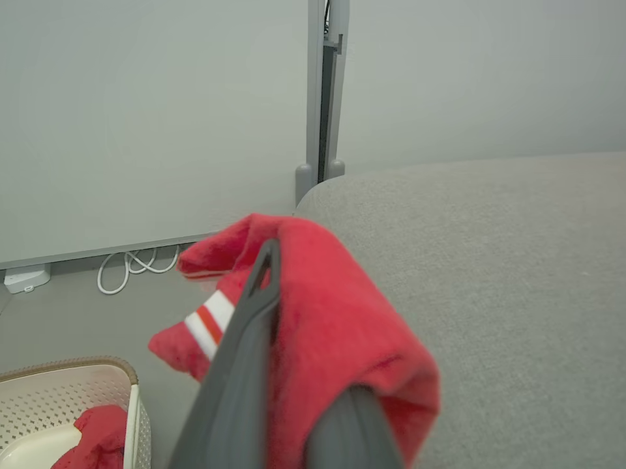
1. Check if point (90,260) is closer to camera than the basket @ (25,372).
no
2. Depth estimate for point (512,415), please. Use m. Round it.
0.21
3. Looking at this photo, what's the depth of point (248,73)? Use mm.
582
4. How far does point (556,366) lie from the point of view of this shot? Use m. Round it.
0.23
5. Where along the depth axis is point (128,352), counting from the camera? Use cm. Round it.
61
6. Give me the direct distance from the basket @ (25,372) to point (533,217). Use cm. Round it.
68
